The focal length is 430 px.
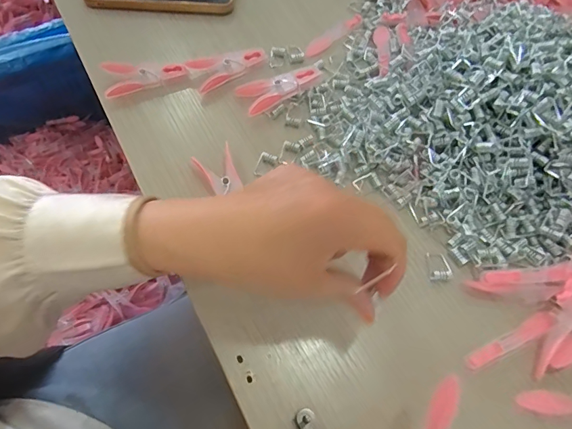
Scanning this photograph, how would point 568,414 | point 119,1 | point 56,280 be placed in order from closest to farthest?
1. point 56,280
2. point 568,414
3. point 119,1

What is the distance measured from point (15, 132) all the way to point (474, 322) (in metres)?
1.040

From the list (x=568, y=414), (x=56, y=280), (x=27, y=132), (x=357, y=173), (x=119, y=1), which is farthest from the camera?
(x=27, y=132)

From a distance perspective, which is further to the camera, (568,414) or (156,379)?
(156,379)

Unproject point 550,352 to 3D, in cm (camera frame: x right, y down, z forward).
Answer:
(17.4, 9.1, 29.9)

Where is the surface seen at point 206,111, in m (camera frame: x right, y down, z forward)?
(-0.073, -0.095, 0.390)

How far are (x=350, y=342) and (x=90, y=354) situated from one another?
0.324 metres

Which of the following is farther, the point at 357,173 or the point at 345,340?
the point at 357,173

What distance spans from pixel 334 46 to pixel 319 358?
0.304 metres

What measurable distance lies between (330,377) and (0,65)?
0.889 m

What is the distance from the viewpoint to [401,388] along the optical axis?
11.39 inches

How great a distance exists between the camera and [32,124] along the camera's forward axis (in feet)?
3.155

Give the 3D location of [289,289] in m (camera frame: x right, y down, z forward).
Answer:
(0.002, 0.042, 0.241)

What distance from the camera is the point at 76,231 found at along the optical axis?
24.7 centimetres

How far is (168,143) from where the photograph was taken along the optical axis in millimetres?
381

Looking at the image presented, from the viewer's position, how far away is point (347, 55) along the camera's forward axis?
42.4 cm

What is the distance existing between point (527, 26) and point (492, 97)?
78 mm

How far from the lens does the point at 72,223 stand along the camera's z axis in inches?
9.78

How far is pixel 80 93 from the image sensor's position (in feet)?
3.091

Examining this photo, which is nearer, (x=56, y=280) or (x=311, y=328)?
(x=56, y=280)

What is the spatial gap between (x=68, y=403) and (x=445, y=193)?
0.405 m

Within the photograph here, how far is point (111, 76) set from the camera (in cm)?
38.0

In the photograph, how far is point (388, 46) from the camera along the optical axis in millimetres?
419
